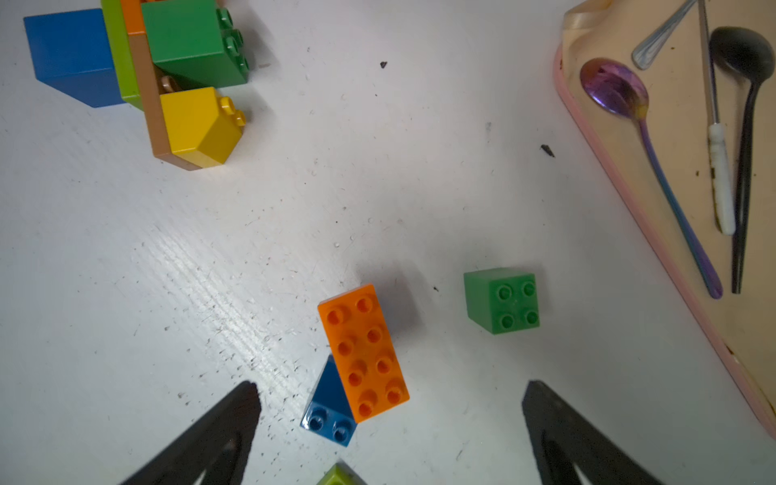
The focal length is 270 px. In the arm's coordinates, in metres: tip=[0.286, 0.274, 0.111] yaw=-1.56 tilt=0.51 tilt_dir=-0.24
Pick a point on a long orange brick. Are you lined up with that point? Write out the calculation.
Long orange brick: at (363, 353)
Where the gripper would land: (377, 344)
Error right in the picture ~ -0.007 m
Error up in the picture ~ -0.005 m
Picture right, in the arm's axes = (cos(yaw), sin(yaw)) = (cos(-1.56), sin(-1.56)) = (0.011, -1.000)
Picture up, in the arm's axes = (-sin(yaw), cos(yaw)) = (1.000, 0.011)
Move = error right * picture right + error up * picture up = -0.007 * (0.011, -1.000) + (-0.005) * (1.000, 0.011) = (-0.005, 0.007) m
Target = tip + move = (0.286, 0.274) + (-0.005, 0.007) = (0.281, 0.281) m
Distance to move = sqrt((-0.005)**2 + 0.007**2) = 0.009 m
Lined up (within 0.02 m)? 0.009 < 0.02, so yes
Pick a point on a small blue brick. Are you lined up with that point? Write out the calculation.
Small blue brick: at (329, 414)
Where the gripper would land: (377, 344)
Error right in the picture ~ -0.026 m
Error up in the picture ~ -0.046 m
Picture right, in the arm's axes = (cos(yaw), sin(yaw)) = (cos(-1.56), sin(-1.56)) = (0.011, -1.000)
Picture up, in the arm's axes = (-sin(yaw), cos(yaw)) = (1.000, 0.011)
Move = error right * picture right + error up * picture up = -0.026 * (0.011, -1.000) + (-0.046) * (1.000, 0.011) = (-0.046, 0.025) m
Target = tip + move = (0.286, 0.274) + (-0.046, 0.025) = (0.240, 0.299) m
Distance to move = sqrt((-0.046)**2 + 0.025**2) = 0.052 m
Lined up (within 0.02 m)? 0.052 >= 0.02, so no
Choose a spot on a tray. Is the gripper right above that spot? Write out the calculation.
Tray: at (671, 176)
Where the gripper would land: (377, 344)
Error right in the picture ~ 0.241 m
Error up in the picture ~ 0.103 m
Picture right, in the arm's axes = (cos(yaw), sin(yaw)) = (cos(-1.56), sin(-1.56)) = (0.011, -1.000)
Picture up, in the arm's axes = (-sin(yaw), cos(yaw)) = (1.000, 0.011)
Move = error right * picture right + error up * picture up = 0.241 * (0.011, -1.000) + 0.103 * (1.000, 0.011) = (0.106, -0.240) m
Target = tip + move = (0.286, 0.274) + (0.106, -0.240) = (0.392, 0.034) m
Distance to move = sqrt(0.106**2 + (-0.240)**2) = 0.262 m
Lined up (within 0.02 m)? 0.262 >= 0.02, so no
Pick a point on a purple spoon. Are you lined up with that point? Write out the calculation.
Purple spoon: at (612, 90)
Where the gripper would land: (377, 344)
Error right in the picture ~ 0.181 m
Error up in the picture ~ 0.160 m
Picture right, in the arm's axes = (cos(yaw), sin(yaw)) = (cos(-1.56), sin(-1.56)) = (0.011, -1.000)
Picture up, in the arm's axes = (-sin(yaw), cos(yaw)) = (1.000, 0.011)
Move = error right * picture right + error up * picture up = 0.181 * (0.011, -1.000) + 0.160 * (1.000, 0.011) = (0.162, -0.179) m
Target = tip + move = (0.286, 0.274) + (0.162, -0.179) = (0.448, 0.095) m
Distance to move = sqrt(0.162**2 + (-0.179)**2) = 0.241 m
Lined up (within 0.02 m)? 0.241 >= 0.02, so no
